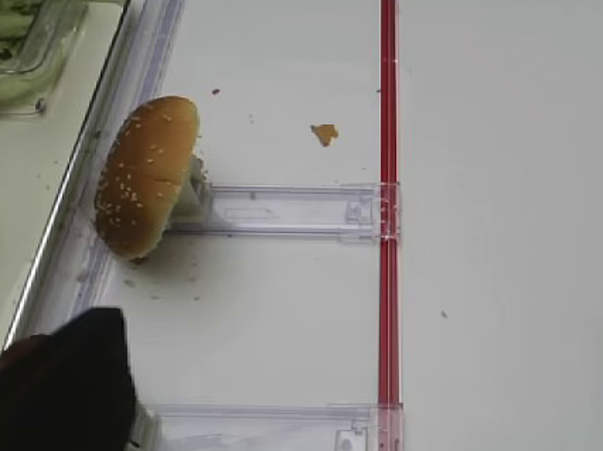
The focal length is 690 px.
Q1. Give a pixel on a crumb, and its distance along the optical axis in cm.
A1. (323, 133), 45.0cm

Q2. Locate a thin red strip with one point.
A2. (388, 221)

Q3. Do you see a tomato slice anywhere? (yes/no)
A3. No.

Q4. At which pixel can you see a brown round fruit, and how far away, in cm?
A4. I can't answer that: there isn't a brown round fruit in the photo.

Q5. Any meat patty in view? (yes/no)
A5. No.

